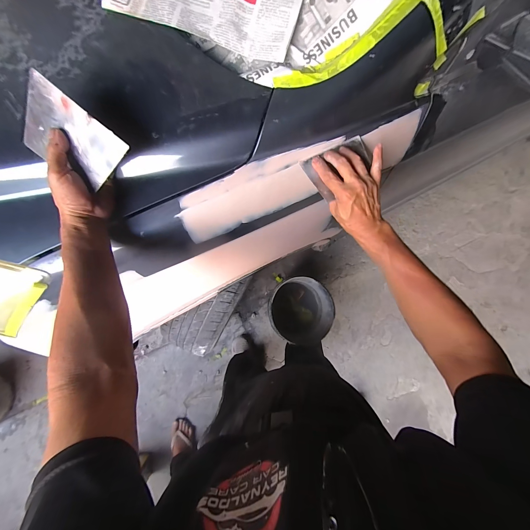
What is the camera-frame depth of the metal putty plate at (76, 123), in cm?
32.6
